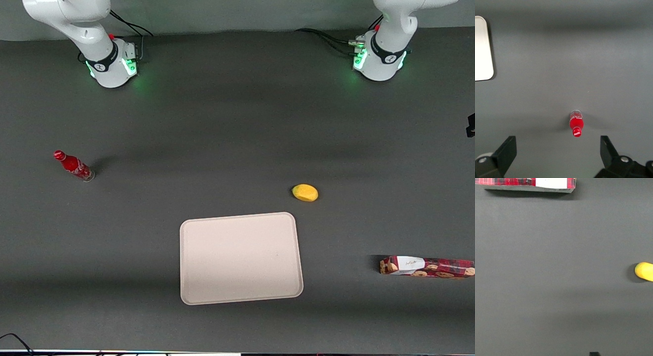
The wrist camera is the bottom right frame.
**Question:** How far should I advance the hand so its fingertips are level with the red cookie box @ (524, 178)? Roughly is fine.
**Answer:** 0.33 metres

**Question:** How far sideways must you move the gripper to be aligned with the red cookie box @ (524, 178)? Roughly is fine.
**Answer:** Left by 0.03 metres

